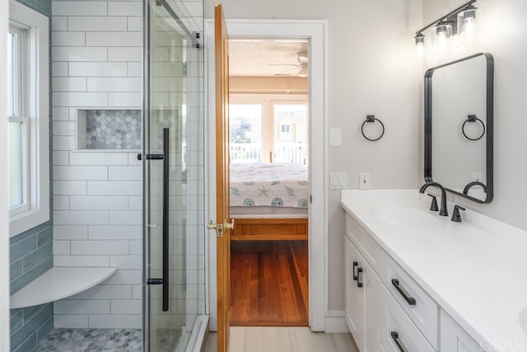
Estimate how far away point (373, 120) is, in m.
2.545
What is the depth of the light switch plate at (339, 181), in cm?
257.0
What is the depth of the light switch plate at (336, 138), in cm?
254.7
